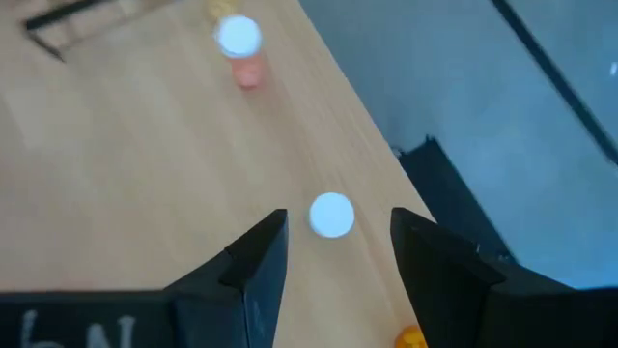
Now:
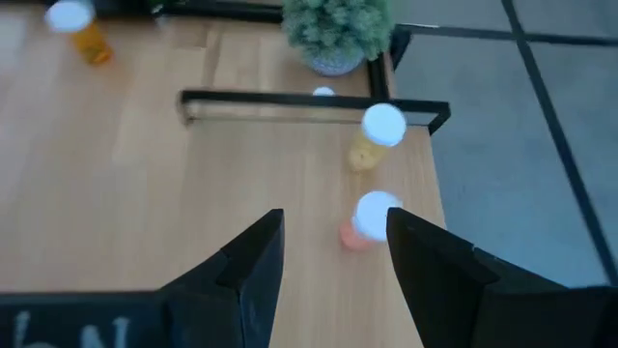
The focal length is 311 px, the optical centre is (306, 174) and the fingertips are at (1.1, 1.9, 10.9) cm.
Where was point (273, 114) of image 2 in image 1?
[133, 9]
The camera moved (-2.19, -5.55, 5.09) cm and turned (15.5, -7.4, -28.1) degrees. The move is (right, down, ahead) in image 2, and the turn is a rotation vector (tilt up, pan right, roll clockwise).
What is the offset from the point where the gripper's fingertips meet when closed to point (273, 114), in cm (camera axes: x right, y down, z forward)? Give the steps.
In image 1: (133, 9)
Lens distortion: small
With the camera's turn undone = (133, 9) rotated by (-15.5, 7.4, 28.1) degrees = (260, 66)
Parallax in y = 66 - 114 = -48 px
Pixels from centre = 66 - 174 = -108 px
Depth = (focal length * move down - pixels from centre * move ahead) / parallax = (311 * (-5.55) - (-108) * 5.09) / (-48) = (-1726.05 - (-549.72)) / (-48) = -1176.33 / (-48) = 24.5 cm
Right of the camera = (x - centre x) * depth / focal length = (273 - 306) * 24.5 / 311 = -2.6 cm
Down from the camera = (y - centre y) * depth / focal length = (114 - 174) * 24.5 / 311 = -4.7 cm
From the fingertips = (right, down, depth) - fingertips = (-2.6, -4.7, 24.5) - (1.1, 1.9, 10.9) = (-3.7, -6.6, 13.6) cm
Would closing now pinch that exact spot? no
